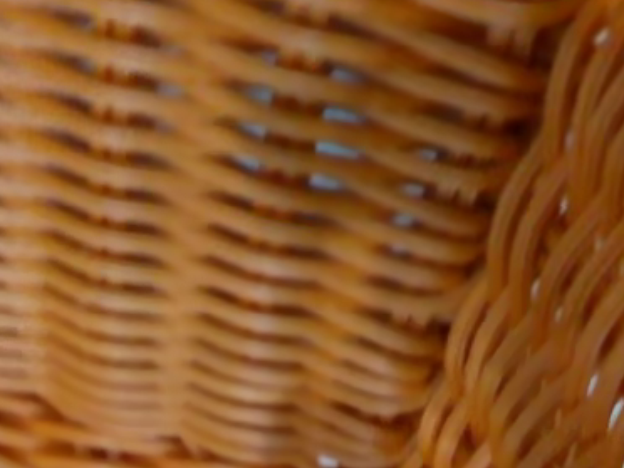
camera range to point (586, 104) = 13.9 centimeters
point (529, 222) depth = 14.8 centimeters
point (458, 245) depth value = 16.6 centimeters
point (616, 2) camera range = 13.9 centimeters
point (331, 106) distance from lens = 15.5 centimeters
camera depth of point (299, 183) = 16.4 centimeters
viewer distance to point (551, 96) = 14.5 centimeters
